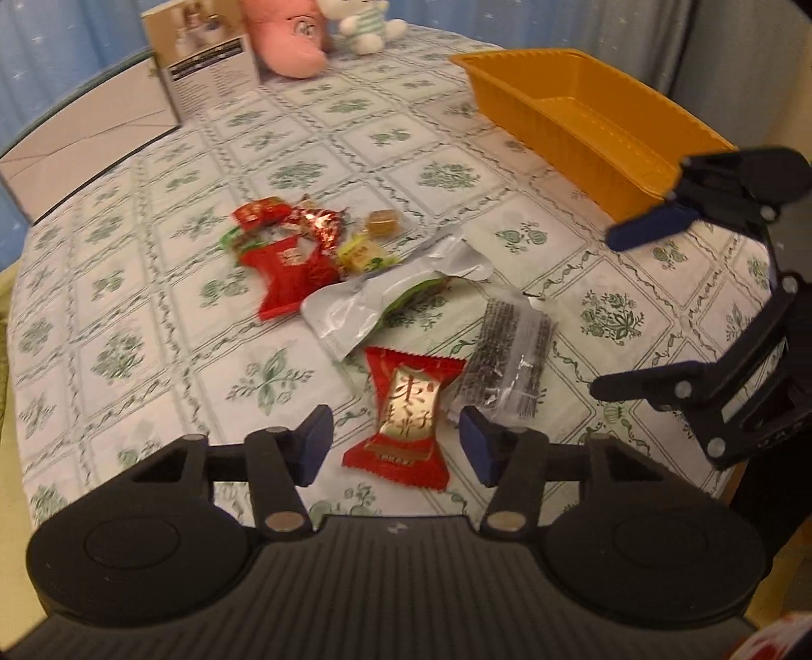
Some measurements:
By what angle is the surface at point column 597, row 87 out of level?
about 77°

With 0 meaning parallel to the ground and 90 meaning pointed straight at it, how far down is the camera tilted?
about 59°

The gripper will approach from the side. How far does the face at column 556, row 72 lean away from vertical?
about 16°

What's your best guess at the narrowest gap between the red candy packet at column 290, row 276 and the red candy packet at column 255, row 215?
about 0.035 m

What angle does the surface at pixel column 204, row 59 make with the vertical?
about 2°

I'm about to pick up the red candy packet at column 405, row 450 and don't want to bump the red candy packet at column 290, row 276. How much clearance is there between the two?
about 0.057 m

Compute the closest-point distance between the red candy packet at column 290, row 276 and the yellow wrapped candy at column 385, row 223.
about 0.045 m

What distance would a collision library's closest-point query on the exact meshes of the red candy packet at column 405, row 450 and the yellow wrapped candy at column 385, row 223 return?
about 0.102 m

